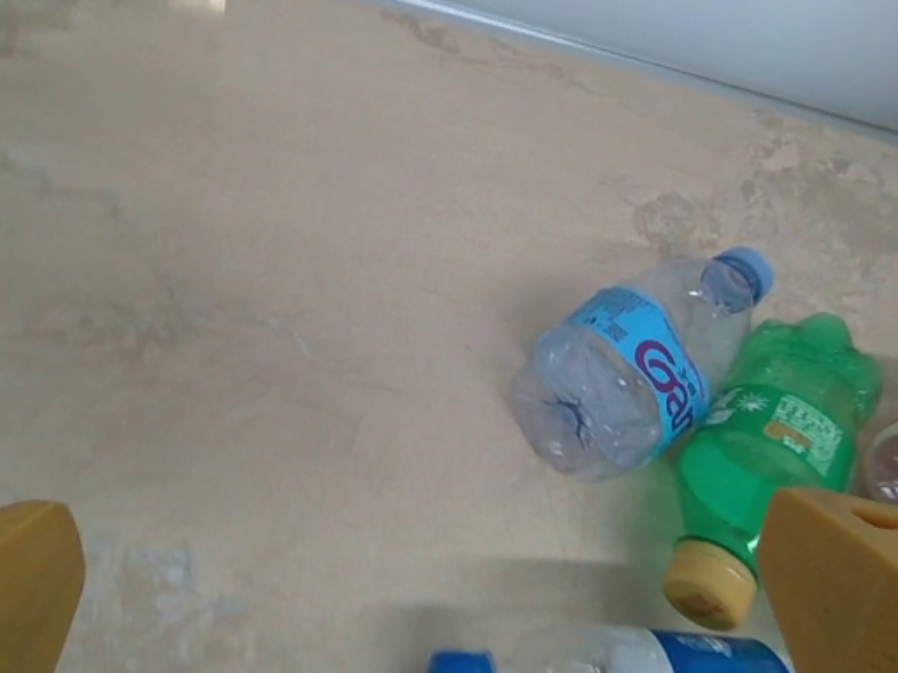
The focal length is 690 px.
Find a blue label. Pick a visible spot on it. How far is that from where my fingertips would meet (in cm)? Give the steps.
Where the fingertips would meet: pixel (412, 523), depth ≈ 9.4 cm
Blue label: pixel (621, 314), depth ≈ 29.3 cm
Forward = object depth - fingertip depth = 29.3 - 9.4 = 19.9 cm
Right of the fingertips ≈ 9.1 cm
Down from the fingertips ≈ -1.7 cm
Distance = √(forward² + right² + down²) = √(19.9² + 9.1² + (-1.7)²) = 21.9 cm
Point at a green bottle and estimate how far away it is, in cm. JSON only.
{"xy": [793, 402], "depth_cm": 28.4}
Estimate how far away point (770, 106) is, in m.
0.529
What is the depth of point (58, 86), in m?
0.333
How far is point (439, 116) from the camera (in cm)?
40.4
